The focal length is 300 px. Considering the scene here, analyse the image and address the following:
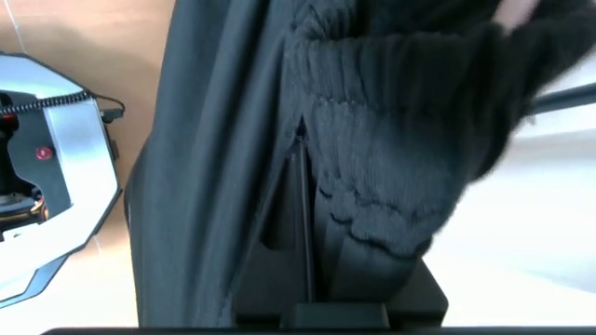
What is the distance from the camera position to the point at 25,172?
25.40 inches

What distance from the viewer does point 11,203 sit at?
0.694 meters

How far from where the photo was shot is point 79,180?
68.4 cm

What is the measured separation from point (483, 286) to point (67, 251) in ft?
3.161

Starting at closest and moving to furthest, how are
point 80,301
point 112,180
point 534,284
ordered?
1. point 534,284
2. point 112,180
3. point 80,301

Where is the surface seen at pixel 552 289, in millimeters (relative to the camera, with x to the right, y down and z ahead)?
(474, 220, 544)

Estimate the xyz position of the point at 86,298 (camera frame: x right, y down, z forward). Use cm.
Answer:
(-64.2, 39.0, 90.0)

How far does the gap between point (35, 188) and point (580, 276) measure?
1154 mm

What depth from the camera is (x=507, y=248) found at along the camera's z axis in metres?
0.607

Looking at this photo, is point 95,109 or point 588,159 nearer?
point 588,159

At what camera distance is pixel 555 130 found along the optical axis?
1.664 feet

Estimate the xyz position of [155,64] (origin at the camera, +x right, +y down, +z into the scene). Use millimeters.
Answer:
(-480, -360, 1006)

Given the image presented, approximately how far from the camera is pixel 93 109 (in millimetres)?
701

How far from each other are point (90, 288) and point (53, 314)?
10.8cm

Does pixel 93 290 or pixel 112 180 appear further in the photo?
pixel 93 290

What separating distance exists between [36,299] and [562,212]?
127.8 cm

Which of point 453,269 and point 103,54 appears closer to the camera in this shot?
point 453,269

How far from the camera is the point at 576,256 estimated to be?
49.8 cm

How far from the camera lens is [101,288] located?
920mm

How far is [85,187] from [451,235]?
88.4cm

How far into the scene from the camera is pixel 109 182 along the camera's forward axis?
711 millimetres

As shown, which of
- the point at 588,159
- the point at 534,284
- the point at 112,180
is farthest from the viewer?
the point at 112,180

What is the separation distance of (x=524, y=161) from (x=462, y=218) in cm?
19.5
